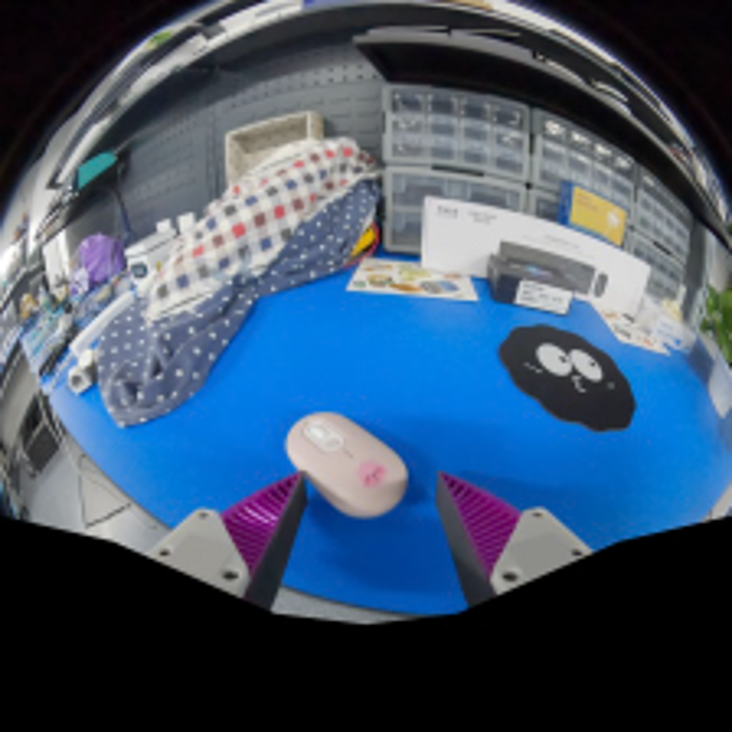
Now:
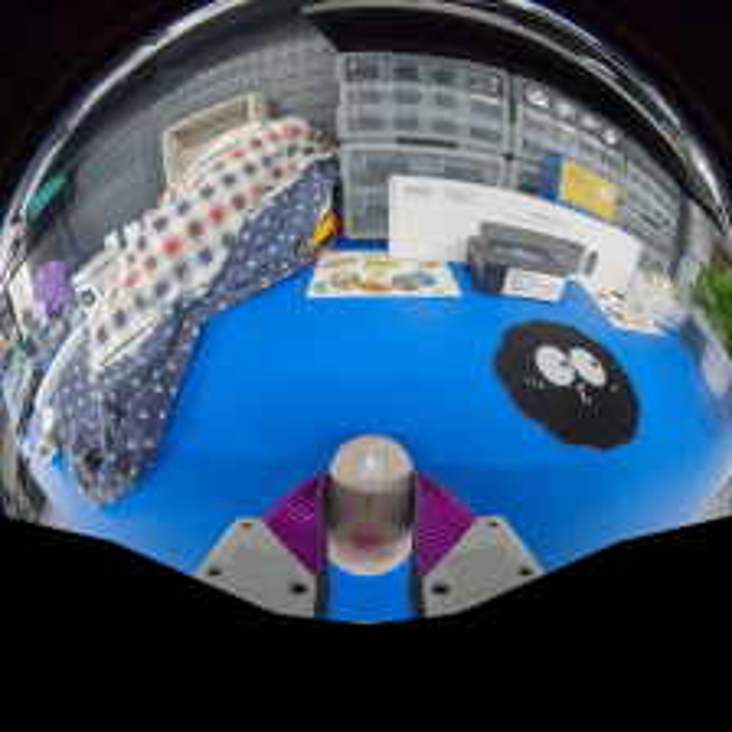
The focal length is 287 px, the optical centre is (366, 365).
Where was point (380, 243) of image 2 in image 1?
[414, 256]
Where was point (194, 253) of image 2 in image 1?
[256, 239]
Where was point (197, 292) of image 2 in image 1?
[255, 272]
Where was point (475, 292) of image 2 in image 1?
[491, 300]
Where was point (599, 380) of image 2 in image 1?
[596, 376]
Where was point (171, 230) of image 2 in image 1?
[239, 217]
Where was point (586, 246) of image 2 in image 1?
[596, 268]
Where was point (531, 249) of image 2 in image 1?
[544, 268]
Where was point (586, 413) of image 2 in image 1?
[580, 399]
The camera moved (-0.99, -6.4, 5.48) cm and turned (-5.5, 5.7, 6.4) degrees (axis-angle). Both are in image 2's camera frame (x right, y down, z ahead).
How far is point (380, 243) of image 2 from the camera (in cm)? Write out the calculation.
In image 1: (414, 256)
Lens distortion: too large to triangulate
Depth by eye ≈ 50.5 cm
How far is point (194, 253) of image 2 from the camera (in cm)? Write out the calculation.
In image 1: (256, 239)
Lens distortion: too large to triangulate
Depth by eye ≈ 29.3 cm
